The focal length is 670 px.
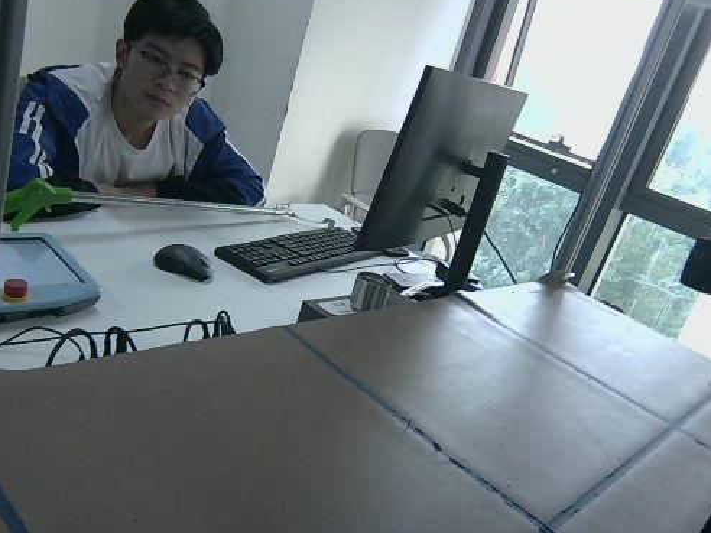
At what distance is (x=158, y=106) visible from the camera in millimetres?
1369

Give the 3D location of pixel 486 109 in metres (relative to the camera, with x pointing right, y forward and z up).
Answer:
(0.248, 1.288, 0.299)

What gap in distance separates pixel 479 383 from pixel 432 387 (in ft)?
0.267

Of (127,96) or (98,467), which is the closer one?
(98,467)

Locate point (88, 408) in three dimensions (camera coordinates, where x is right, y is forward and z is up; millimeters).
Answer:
(-239, 596, -127)

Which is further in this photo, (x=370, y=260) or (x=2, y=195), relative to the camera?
(x=370, y=260)

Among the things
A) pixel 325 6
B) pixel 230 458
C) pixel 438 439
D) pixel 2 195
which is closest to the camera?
pixel 2 195

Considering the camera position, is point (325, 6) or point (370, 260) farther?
point (325, 6)

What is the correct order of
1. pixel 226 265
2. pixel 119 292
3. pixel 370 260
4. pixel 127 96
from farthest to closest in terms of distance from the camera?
1. pixel 370 260
2. pixel 127 96
3. pixel 226 265
4. pixel 119 292

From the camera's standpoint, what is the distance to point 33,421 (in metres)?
0.558

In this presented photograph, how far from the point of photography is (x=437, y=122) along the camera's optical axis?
112.0 centimetres

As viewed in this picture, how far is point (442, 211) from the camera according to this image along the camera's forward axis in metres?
1.330

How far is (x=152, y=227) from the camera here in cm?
133.6

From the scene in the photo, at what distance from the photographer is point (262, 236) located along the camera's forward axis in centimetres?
146.8

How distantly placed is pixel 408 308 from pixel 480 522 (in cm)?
48.3

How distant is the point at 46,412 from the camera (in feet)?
1.880

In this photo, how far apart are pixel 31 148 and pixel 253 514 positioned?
949 mm

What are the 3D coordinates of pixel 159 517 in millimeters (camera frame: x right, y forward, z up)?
(-148, 500, -190)

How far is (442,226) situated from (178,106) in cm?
59.8

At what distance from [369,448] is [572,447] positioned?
10.89 inches

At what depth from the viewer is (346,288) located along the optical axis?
1.335m

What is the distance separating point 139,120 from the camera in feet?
4.624

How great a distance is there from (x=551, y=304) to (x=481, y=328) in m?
0.287
